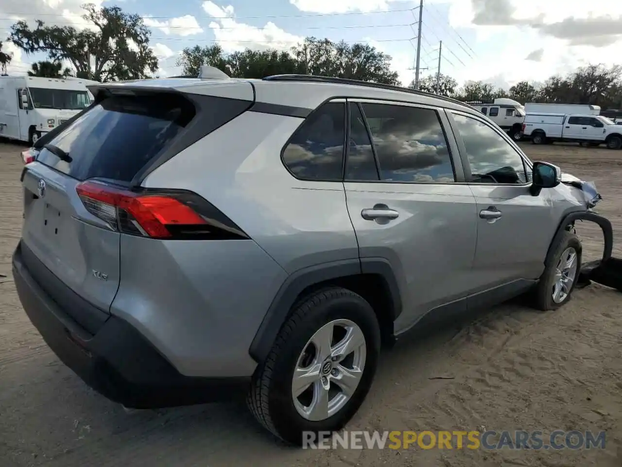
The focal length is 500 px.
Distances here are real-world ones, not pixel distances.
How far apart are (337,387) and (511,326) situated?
212 cm

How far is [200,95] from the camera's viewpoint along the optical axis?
2203 mm

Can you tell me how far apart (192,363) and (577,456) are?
6.80 ft

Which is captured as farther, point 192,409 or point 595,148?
point 595,148

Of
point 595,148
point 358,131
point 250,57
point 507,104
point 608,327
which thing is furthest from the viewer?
point 250,57

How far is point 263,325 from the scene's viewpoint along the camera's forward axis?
2197mm

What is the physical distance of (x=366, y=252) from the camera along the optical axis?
2.55 m

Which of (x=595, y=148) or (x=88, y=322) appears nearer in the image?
(x=88, y=322)

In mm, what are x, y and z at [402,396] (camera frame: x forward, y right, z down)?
(3121, 568, 1010)

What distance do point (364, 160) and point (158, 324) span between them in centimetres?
138

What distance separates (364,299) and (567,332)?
2.34 m

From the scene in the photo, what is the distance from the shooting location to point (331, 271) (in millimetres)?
2414

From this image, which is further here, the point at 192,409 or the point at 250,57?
the point at 250,57

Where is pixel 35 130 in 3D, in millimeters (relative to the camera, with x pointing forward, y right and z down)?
(17406, -9515, -3552)

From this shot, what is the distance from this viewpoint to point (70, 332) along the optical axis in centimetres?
217

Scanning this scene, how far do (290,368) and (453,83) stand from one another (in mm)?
72501

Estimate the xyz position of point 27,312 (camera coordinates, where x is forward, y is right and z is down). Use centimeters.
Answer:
(264, -149, 41)

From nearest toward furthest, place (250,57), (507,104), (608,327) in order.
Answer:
(608,327), (507,104), (250,57)

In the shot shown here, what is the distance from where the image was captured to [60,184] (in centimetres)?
239

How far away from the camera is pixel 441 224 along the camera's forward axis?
2986 mm

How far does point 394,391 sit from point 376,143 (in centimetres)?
155

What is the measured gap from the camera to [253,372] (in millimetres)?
2236

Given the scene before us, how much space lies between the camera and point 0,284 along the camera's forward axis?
468cm
